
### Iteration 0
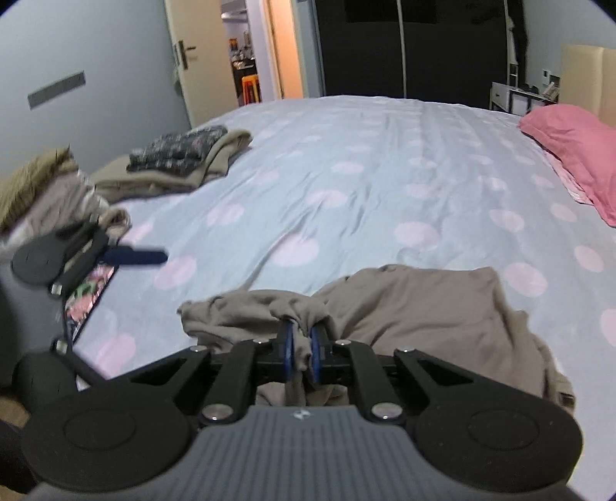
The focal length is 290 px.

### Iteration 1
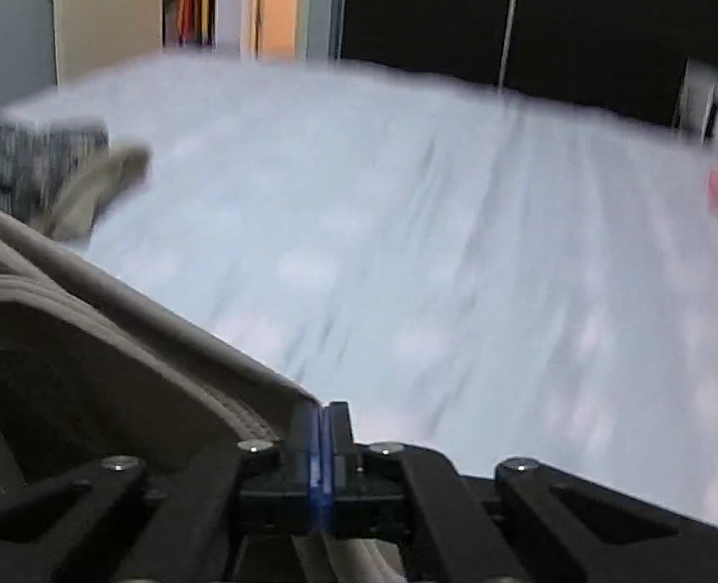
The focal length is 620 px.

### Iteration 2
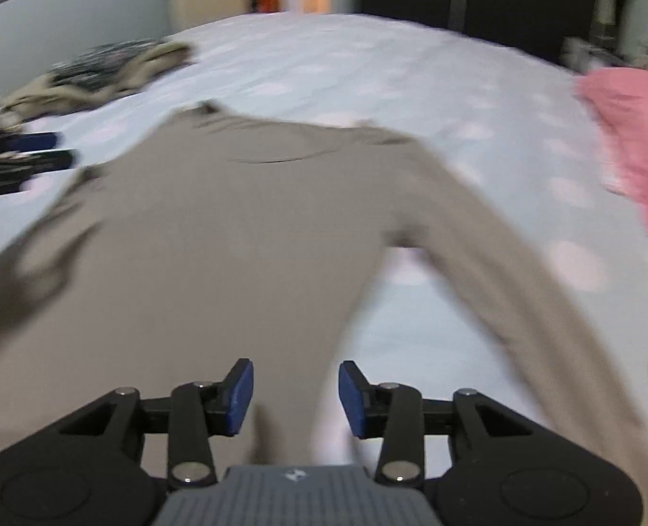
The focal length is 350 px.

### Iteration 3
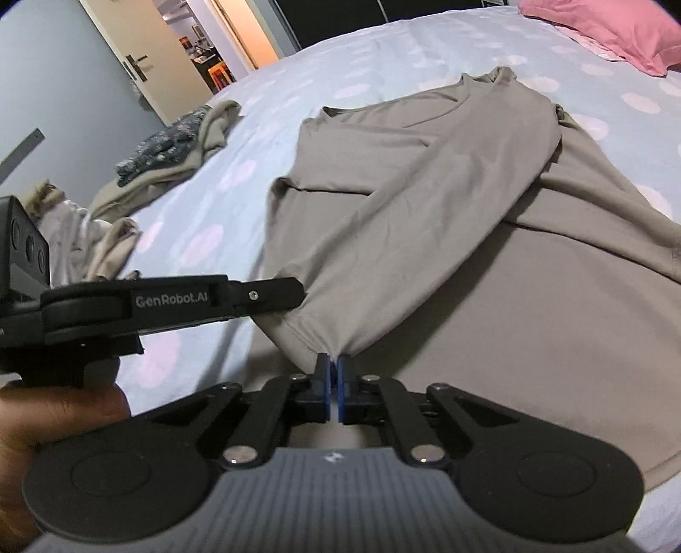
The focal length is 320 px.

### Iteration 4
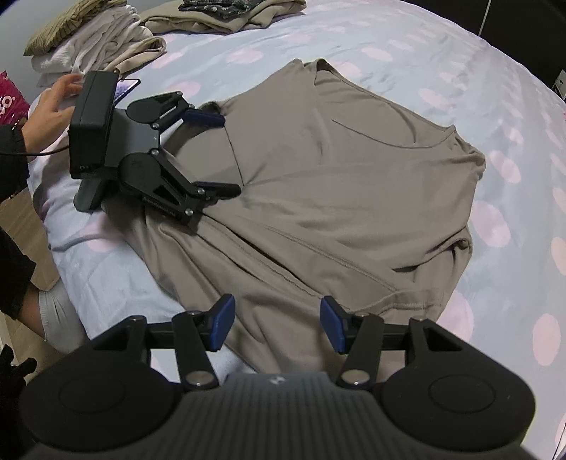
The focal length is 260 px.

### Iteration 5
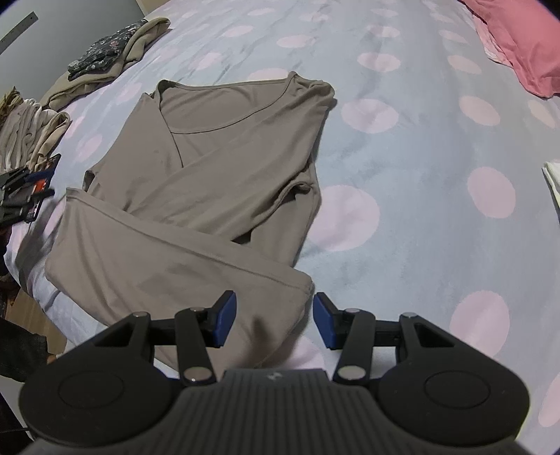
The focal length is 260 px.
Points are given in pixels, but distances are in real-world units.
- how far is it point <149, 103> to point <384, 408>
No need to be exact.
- Roughly 492 mm.
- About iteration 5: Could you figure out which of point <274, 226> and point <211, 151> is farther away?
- Point <211, 151>.
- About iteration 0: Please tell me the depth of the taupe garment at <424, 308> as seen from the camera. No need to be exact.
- Roughly 263 mm.
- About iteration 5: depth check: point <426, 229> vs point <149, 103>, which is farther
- Point <149, 103>.
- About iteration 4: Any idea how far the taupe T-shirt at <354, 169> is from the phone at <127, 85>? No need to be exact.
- Roughly 462 mm.
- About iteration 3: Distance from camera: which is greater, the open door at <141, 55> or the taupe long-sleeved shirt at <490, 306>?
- The open door.
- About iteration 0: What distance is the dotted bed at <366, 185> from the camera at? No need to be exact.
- Roughly 533 mm.
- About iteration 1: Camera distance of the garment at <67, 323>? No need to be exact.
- Roughly 140 mm.
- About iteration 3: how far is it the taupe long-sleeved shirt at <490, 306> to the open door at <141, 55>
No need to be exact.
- Roughly 2470 mm.
